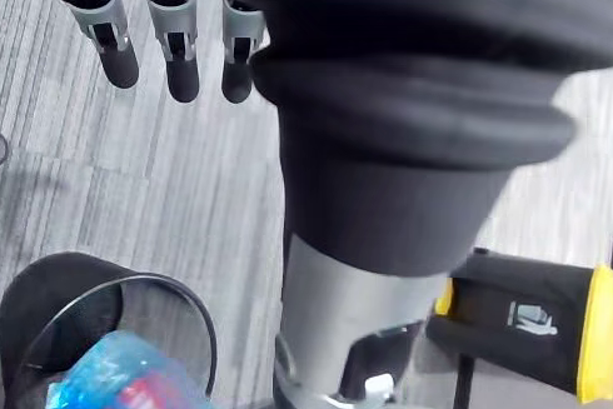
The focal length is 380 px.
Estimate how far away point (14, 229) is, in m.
0.526
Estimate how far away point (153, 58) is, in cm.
62.3
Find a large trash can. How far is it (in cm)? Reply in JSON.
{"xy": [542, 319], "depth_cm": 105.1}
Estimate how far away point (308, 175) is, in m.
0.070
